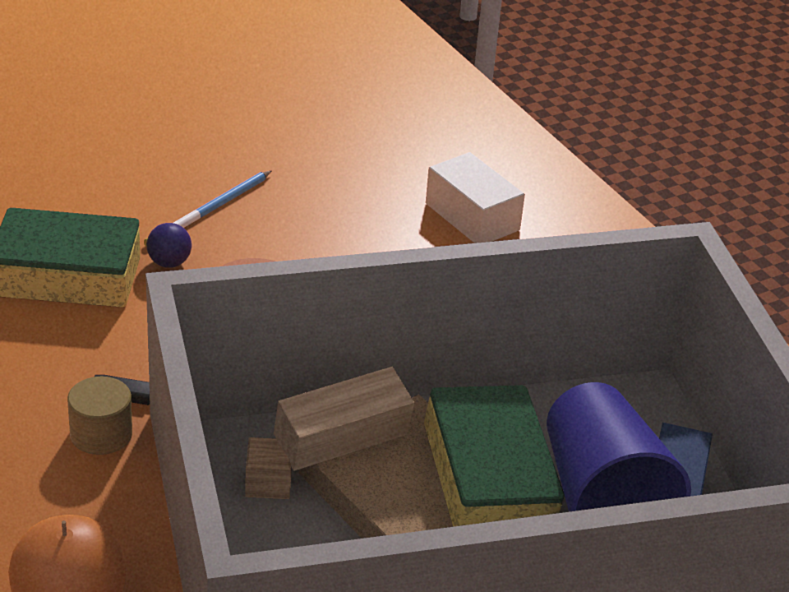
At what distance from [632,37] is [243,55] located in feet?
4.64

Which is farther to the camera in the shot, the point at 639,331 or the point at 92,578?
the point at 639,331

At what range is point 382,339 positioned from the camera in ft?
3.76

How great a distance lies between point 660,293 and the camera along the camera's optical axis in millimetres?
1180

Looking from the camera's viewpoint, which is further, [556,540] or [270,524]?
[270,524]

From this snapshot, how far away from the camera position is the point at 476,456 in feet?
3.47

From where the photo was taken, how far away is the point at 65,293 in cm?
124.0

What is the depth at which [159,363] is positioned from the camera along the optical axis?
105.3 cm

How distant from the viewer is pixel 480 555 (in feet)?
3.04

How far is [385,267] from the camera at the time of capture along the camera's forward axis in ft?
3.64

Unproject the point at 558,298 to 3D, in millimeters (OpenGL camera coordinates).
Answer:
(110, -1, -1161)

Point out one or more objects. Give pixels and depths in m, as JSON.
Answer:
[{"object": "box", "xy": [474, 198], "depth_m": 1.321}, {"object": "sponge", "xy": [68, 256], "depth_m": 1.231}]

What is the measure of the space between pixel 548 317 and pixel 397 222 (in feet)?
0.72

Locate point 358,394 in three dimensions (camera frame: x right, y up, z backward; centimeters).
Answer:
(-2.3, -6.2, -109.2)

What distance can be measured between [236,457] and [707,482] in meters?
0.31

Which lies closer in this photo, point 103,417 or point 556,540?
point 556,540

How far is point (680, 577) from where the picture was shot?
3.214ft

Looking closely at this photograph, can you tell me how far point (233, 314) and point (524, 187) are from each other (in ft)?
1.23
